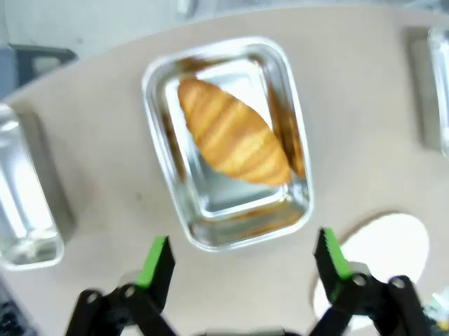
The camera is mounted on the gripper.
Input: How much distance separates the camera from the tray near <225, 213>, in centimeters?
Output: 28.8 centimeters
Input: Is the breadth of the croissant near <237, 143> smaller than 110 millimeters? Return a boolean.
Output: true
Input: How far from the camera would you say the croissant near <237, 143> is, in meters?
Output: 0.225 meters
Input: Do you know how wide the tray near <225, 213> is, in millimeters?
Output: 131 millimeters
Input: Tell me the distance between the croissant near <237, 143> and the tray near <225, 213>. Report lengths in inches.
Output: 3.8 inches
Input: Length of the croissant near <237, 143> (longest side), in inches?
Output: 5.1 inches
